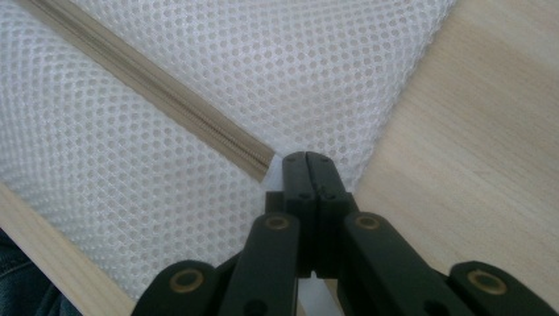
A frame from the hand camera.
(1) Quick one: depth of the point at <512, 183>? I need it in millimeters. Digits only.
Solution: 108
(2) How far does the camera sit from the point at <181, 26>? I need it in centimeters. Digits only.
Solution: 12.5
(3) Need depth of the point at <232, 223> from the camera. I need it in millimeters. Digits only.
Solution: 98
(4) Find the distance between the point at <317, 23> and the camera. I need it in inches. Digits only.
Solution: 4.7
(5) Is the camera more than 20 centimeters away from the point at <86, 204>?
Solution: No
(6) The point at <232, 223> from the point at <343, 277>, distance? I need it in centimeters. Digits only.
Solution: 4.4
